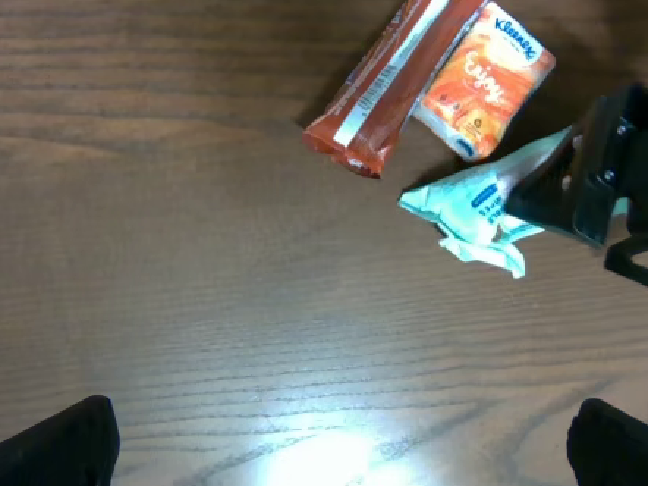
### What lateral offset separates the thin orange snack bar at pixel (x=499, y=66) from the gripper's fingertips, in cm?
That's 8.8 centimetres to the right.

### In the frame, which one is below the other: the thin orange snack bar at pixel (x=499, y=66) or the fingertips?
The fingertips appear below the thin orange snack bar at pixel (x=499, y=66) in the frame.

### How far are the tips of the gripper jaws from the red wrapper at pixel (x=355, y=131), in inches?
It measures 7.7 inches.

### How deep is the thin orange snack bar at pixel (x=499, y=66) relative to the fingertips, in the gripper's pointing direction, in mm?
Still 212 millimetres.

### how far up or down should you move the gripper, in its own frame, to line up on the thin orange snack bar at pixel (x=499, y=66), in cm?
Shift 5.1 centimetres up.

